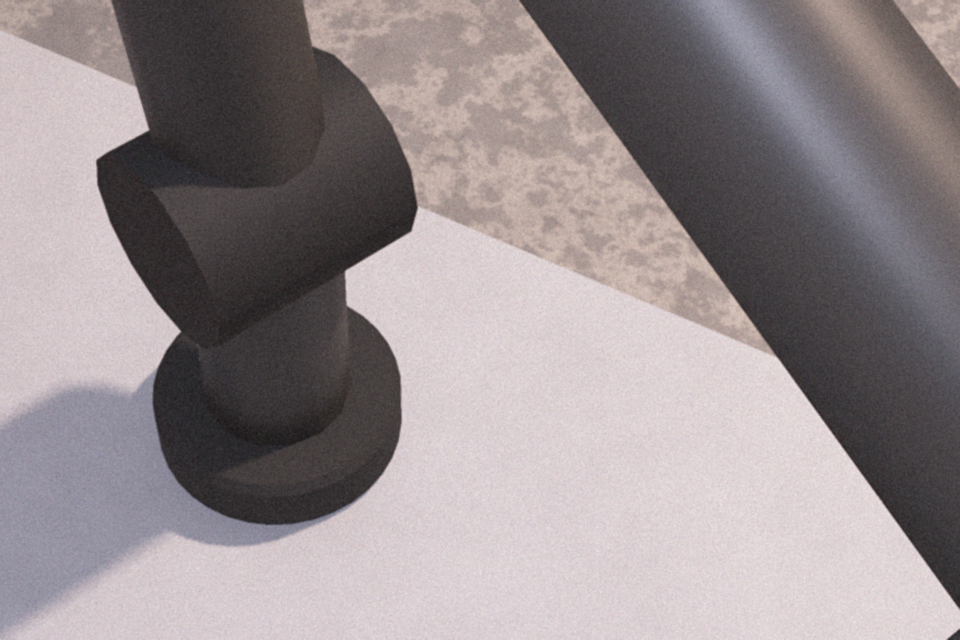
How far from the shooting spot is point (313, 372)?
2.688 feet

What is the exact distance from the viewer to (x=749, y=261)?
0.41 metres

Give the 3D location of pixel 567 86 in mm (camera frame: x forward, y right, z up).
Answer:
(2100, 103, 274)

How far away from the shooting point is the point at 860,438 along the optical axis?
0.41 metres

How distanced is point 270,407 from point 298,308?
7.4 centimetres

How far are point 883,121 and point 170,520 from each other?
55.3cm

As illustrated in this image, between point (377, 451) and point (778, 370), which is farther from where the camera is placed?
point (778, 370)

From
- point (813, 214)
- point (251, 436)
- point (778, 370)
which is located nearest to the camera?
point (813, 214)

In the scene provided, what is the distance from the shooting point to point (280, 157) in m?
0.71

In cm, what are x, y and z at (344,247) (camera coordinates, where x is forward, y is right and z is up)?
(74.4, -5.6, 3.0)

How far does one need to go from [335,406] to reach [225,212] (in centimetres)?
17.6

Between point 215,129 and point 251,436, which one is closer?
point 215,129

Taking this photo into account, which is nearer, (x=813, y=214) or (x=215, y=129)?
(x=813, y=214)

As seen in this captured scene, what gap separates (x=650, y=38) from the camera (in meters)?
0.40

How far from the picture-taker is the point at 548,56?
212.8cm

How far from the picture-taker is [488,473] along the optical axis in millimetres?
893

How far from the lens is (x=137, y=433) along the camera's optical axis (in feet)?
2.95

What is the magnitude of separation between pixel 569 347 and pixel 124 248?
0.858ft

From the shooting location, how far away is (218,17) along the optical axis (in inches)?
25.90

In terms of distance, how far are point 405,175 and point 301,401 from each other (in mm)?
141

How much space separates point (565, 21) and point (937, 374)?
0.12 m

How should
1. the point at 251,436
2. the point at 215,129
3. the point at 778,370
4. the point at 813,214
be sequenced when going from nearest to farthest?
the point at 813,214 → the point at 215,129 → the point at 251,436 → the point at 778,370

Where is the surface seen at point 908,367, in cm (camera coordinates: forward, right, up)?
(39.2, 9.4, -1.0)
